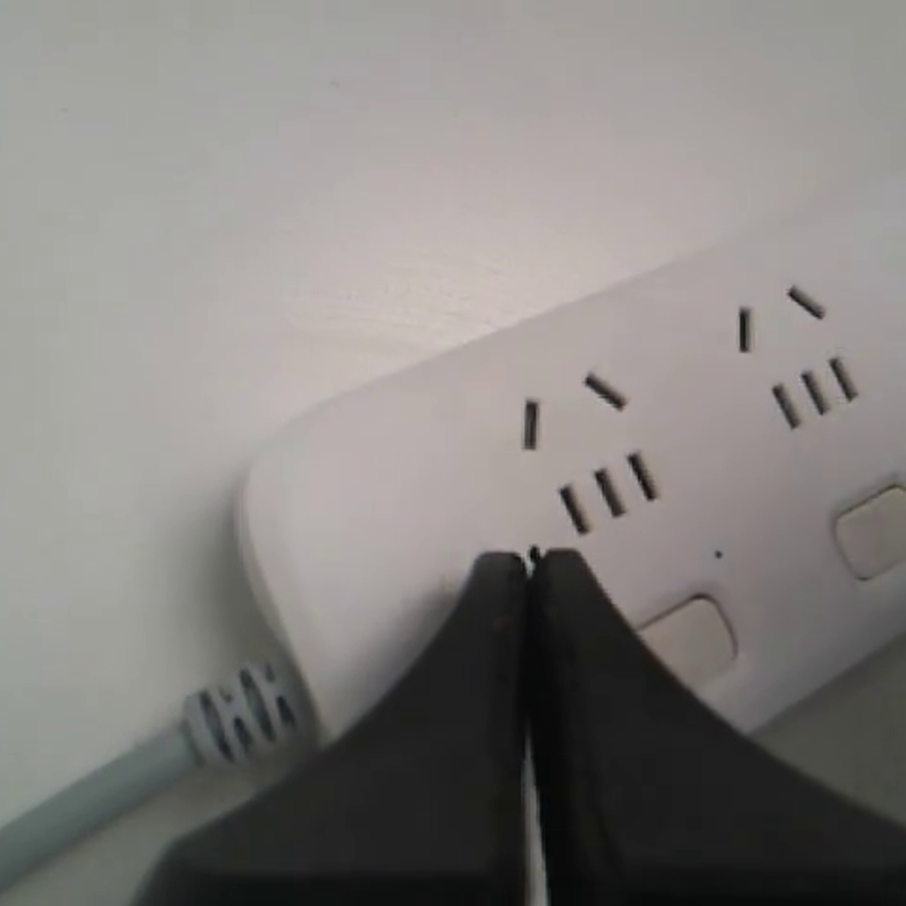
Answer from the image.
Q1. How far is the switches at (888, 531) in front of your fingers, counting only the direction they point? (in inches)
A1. 1.6 in.

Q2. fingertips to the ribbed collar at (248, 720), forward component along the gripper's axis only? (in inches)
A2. 0.3 in.

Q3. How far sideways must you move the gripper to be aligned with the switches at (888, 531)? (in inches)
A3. 2.4 in right.

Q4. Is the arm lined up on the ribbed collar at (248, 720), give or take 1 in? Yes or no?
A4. No.

